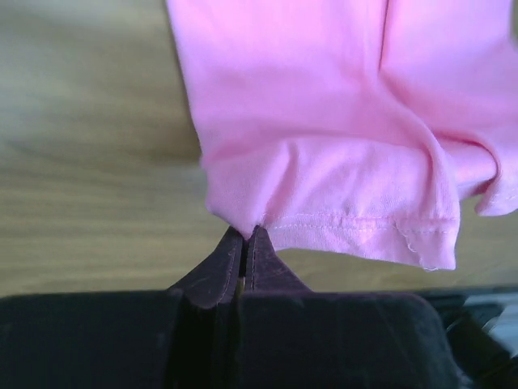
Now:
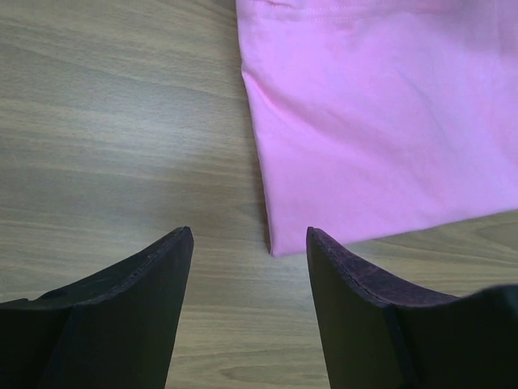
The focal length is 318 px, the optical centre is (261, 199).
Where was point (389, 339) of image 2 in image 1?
on the gripper
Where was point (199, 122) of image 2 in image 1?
out of view
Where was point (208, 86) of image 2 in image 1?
out of view
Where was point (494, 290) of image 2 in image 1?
on the gripper
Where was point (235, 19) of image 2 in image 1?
out of view
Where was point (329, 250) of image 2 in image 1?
on the gripper
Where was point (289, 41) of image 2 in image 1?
out of view
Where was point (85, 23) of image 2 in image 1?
out of view
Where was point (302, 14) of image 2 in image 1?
out of view
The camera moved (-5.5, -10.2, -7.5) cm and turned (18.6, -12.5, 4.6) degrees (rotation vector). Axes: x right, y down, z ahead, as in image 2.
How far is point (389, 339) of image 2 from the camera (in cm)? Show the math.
Match in image 1: it moves with the camera, so can't triangulate
Depth ~ 5.4 cm
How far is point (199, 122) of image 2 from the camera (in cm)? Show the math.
Match in image 1: out of view, so can't triangulate
Depth ~ 22.8 cm
